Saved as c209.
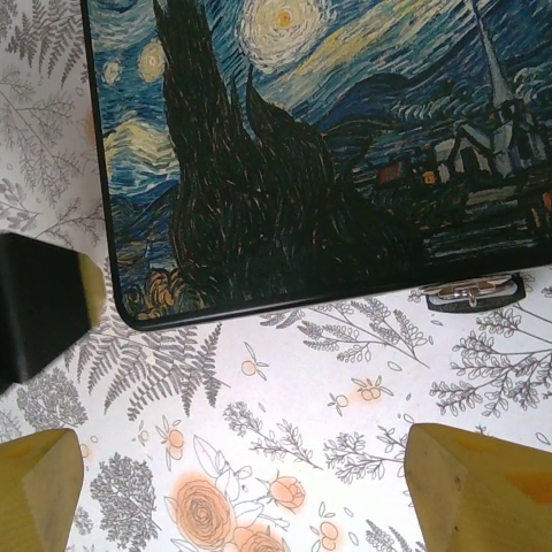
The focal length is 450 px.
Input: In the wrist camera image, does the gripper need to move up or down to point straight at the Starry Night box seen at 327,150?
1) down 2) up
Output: 2
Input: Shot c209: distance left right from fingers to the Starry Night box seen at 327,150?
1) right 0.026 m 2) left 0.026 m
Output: 1
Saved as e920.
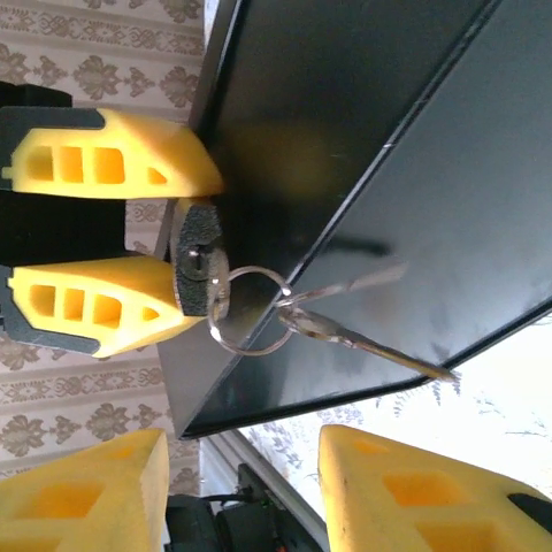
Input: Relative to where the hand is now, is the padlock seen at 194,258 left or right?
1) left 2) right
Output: 1
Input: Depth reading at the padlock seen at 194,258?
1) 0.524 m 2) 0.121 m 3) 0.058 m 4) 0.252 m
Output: 2
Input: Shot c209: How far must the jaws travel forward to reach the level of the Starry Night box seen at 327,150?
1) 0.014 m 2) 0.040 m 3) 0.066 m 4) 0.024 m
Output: 3
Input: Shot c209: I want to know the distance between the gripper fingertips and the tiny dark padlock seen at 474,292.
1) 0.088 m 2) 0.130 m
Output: 1
